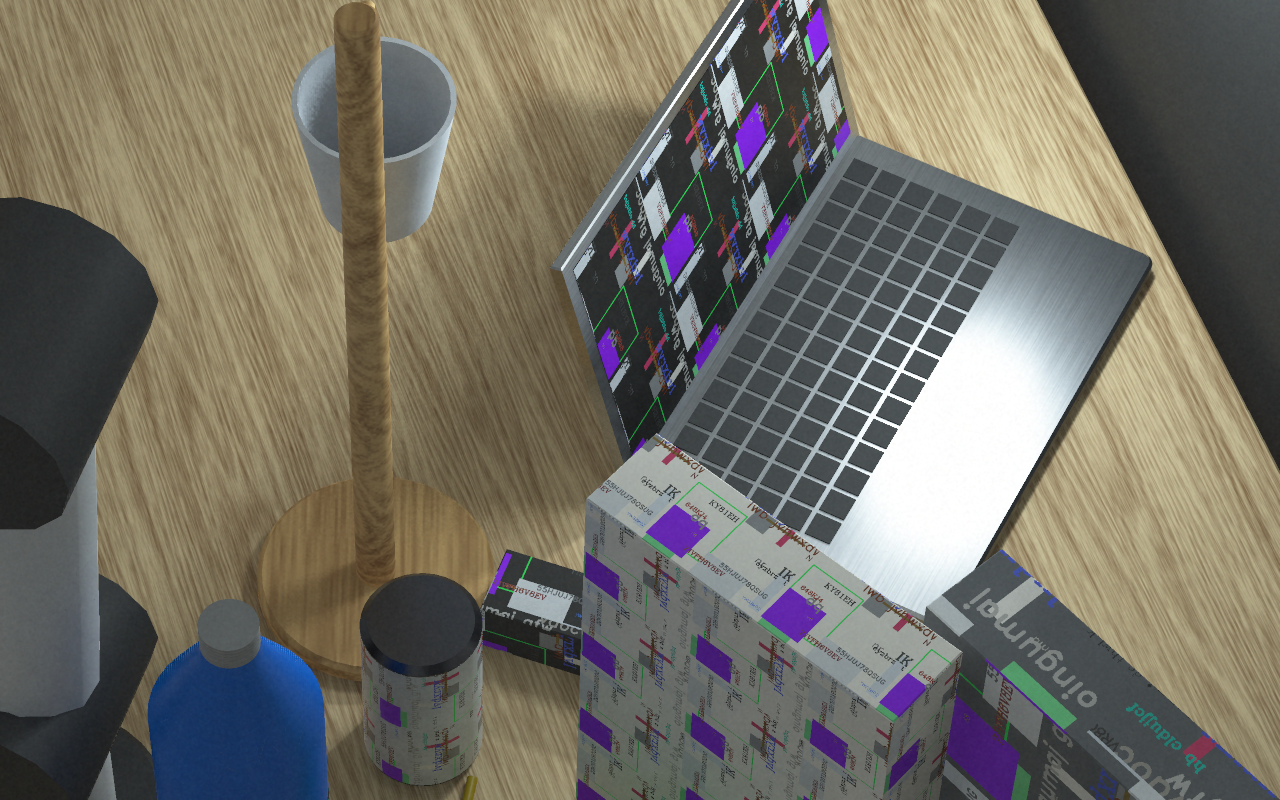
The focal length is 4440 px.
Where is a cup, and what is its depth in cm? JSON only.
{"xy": [406, 131], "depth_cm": 235.9}
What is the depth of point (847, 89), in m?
2.702
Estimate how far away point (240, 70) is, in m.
2.760
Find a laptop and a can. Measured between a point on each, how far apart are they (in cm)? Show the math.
Laptop: at (833, 311), depth ~ 264.9 cm
Can: at (422, 678), depth ~ 236.8 cm
Offset across the image ~ 30.7 cm
Depth offset = 264.9 - 236.8 = 28.1 cm
Distance = sqrt(offset across the image**2 + depth offset**2) = sqrt(30.7**2 + 28.1**2) = 41.6 cm
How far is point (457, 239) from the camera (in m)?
2.687
